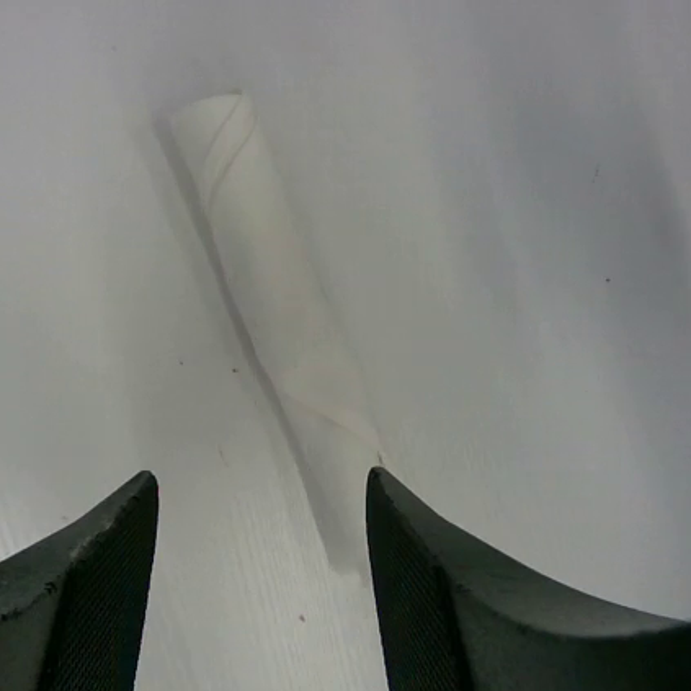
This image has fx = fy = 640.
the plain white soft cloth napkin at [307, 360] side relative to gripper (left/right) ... right
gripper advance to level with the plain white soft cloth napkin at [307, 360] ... 0.15 meters
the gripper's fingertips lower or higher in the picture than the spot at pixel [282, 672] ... higher
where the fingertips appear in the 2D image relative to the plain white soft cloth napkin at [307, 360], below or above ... below
